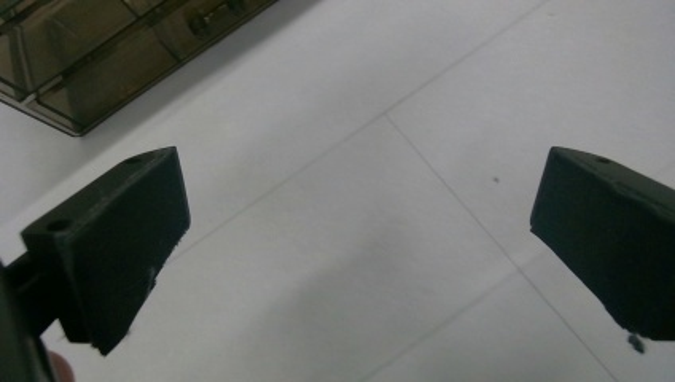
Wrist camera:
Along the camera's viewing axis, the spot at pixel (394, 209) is 155 mm out.
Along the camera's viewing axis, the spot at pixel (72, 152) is 213 mm out.
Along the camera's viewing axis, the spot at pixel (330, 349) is 141 mm out.
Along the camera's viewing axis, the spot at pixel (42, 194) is 206 mm out.
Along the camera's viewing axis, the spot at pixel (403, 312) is 140 mm out.
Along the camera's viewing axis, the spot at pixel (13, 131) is 231 mm out.
